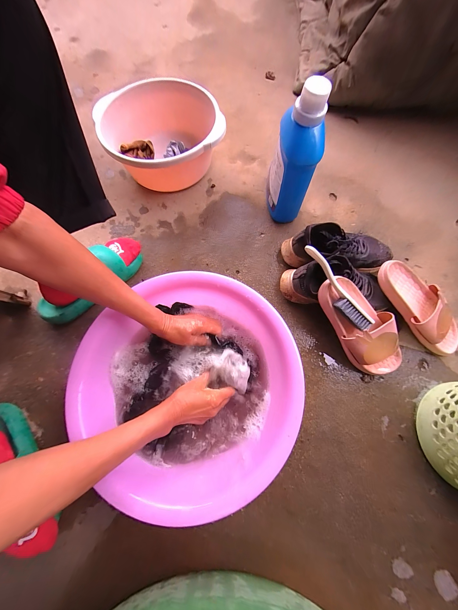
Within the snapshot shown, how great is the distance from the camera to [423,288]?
49.5cm

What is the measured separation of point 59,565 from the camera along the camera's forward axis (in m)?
0.380

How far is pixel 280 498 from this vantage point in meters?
0.412

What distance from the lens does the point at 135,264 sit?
0.538 metres

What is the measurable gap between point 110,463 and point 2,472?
0.331 ft

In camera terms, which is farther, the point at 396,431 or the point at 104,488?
the point at 396,431

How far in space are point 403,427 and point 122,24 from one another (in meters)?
1.834

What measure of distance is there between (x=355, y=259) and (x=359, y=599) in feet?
2.064

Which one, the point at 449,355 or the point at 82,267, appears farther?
the point at 449,355

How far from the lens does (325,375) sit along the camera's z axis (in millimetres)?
480

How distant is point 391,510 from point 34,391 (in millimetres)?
755

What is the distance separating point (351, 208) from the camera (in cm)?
61.3

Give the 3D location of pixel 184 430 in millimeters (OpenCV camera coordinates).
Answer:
(-83, 232, 399)

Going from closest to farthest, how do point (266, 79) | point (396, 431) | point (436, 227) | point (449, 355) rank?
point (396, 431), point (449, 355), point (436, 227), point (266, 79)

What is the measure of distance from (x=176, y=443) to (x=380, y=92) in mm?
1104

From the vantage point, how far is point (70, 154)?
1.023ft

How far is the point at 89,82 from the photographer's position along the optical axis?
0.838 metres

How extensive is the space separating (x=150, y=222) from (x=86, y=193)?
25.5 cm

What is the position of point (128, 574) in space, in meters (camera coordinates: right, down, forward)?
(-0.176, 0.472, 0.378)

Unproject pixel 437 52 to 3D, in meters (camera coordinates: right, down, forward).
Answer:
(0.566, -0.685, 0.586)

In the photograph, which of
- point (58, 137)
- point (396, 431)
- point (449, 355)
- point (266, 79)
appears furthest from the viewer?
point (266, 79)

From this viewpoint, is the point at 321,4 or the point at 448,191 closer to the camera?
the point at 448,191

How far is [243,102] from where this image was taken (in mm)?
764
